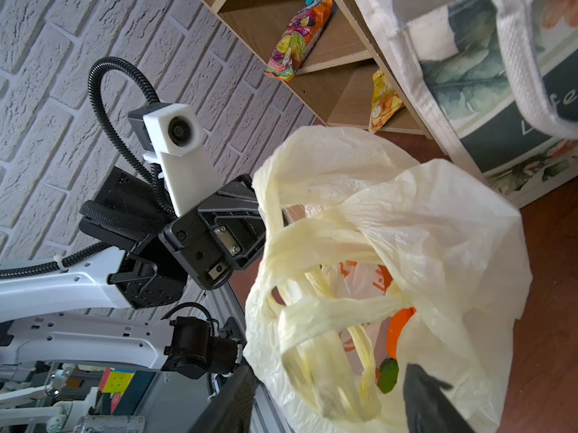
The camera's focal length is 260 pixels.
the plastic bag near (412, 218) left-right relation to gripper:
Right.
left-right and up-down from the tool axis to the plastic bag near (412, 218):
Right 4 centimetres, up 3 centimetres.
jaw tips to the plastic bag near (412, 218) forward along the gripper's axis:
6 centimetres.
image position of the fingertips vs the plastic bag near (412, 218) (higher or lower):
Lower.
